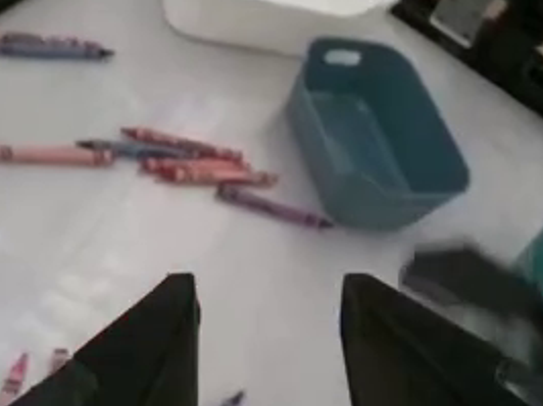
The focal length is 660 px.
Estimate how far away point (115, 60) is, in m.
0.516
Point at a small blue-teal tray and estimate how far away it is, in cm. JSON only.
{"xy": [378, 135], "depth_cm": 57.3}
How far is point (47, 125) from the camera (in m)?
0.454
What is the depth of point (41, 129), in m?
0.450
